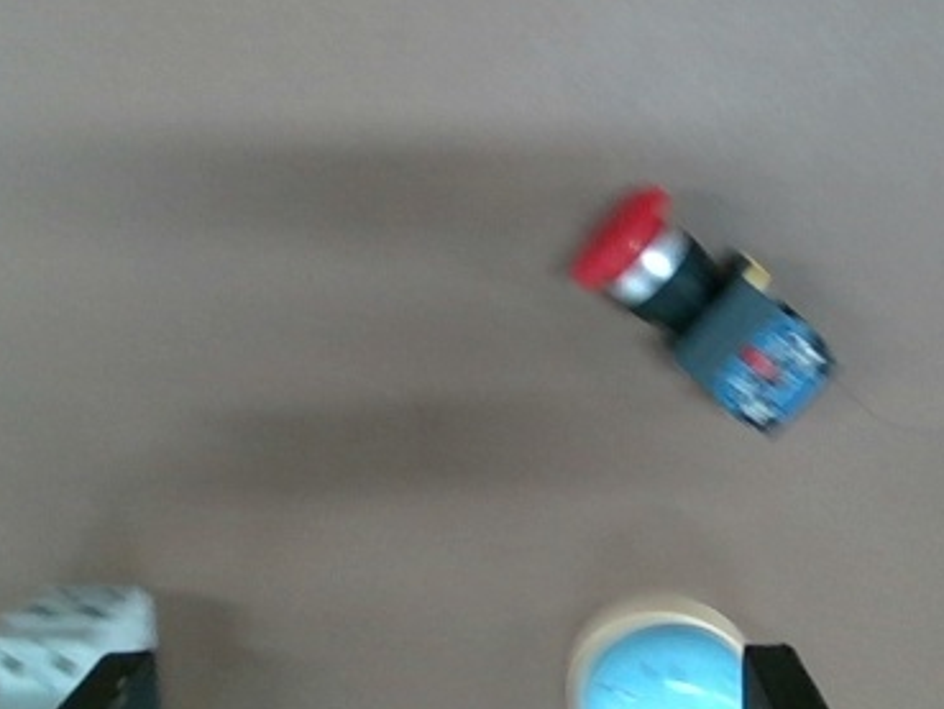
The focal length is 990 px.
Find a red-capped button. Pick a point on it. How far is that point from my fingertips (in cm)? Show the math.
Where the fingertips would meet: pixel (449, 664), depth: about 16.4 cm
Red-capped button: pixel (638, 221), depth: about 28.6 cm
Forward = object depth - fingertip depth = 28.6 - 16.4 = 12.2 cm
Right of the fingertips: about 4.7 cm
Down from the fingertips: about -8.3 cm
Straight-line distance = sqrt(forward^2 + right^2 + down^2) = sqrt(12.2^2 + 4.7^2 + (-8.3)^2) = 15.5 cm
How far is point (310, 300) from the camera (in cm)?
32.7
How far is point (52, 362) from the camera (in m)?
0.34
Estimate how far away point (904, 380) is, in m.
0.32
